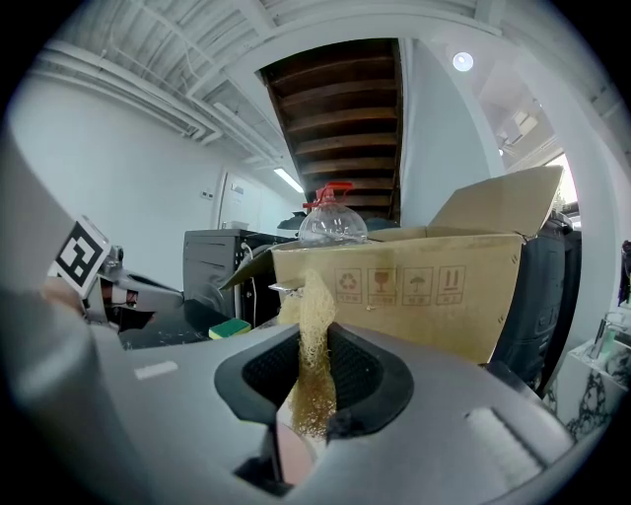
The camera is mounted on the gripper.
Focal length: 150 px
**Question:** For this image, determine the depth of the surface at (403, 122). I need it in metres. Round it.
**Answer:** approx. 1.01 m

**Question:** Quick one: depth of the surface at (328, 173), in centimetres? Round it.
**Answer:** approx. 173 cm

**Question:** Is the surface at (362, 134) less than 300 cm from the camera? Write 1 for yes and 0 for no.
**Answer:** 1

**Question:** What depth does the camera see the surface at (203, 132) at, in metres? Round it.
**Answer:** approx. 1.40 m

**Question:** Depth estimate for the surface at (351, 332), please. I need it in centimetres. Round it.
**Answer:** approx. 8 cm

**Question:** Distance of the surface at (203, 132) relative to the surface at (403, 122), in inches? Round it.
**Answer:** approx. 95 in

